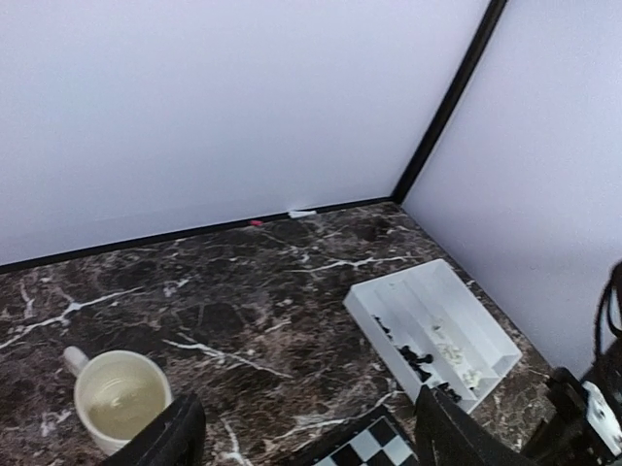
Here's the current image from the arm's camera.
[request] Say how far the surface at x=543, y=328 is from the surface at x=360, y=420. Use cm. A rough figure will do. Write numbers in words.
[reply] Fifty-seven centimetres.
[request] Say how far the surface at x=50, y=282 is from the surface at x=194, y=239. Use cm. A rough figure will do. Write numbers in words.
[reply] Twenty-four centimetres.
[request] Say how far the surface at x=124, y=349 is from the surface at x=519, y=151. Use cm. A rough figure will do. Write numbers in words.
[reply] Eighty-three centimetres.
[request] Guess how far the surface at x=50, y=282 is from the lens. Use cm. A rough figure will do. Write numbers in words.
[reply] Thirty-seven centimetres.
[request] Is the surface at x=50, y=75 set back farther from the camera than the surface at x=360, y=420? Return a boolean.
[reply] False
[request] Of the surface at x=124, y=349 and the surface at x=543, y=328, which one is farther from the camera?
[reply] The surface at x=543, y=328.
